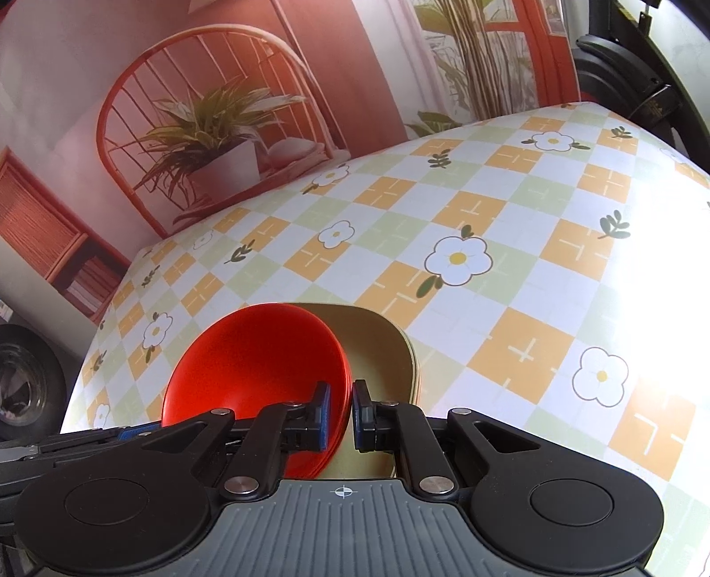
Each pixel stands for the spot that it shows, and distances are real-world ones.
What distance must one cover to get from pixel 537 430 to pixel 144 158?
0.675 meters

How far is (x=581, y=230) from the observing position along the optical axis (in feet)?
0.745

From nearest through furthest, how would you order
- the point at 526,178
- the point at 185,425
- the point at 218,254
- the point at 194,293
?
1. the point at 185,425
2. the point at 526,178
3. the point at 194,293
4. the point at 218,254

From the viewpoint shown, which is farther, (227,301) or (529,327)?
(227,301)

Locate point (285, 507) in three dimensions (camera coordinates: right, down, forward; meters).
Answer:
(-0.010, 0.035, 0.051)

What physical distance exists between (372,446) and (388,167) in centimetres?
38.4

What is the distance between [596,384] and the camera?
6.33 inches

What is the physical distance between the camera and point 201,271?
42.8cm

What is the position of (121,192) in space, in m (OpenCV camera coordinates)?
(-0.432, -0.232, 0.522)

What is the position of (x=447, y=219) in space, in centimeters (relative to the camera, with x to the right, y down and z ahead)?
(10.3, -8.6, 29.9)

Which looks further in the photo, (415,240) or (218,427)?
(415,240)

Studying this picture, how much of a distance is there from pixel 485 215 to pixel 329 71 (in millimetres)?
378

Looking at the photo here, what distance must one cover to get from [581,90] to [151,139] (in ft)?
3.019

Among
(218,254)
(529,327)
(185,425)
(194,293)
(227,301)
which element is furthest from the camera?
(218,254)

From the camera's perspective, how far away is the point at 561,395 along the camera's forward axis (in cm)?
16.9

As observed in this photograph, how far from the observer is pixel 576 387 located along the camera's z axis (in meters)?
0.167

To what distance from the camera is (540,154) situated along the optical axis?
30.2 centimetres

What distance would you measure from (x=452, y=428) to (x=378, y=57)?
57.1 cm

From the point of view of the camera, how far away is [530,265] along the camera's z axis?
0.763ft

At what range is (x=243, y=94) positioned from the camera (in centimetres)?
45.2

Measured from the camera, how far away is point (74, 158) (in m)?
0.425

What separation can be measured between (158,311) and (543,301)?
1.493 ft

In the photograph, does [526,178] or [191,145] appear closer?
[526,178]
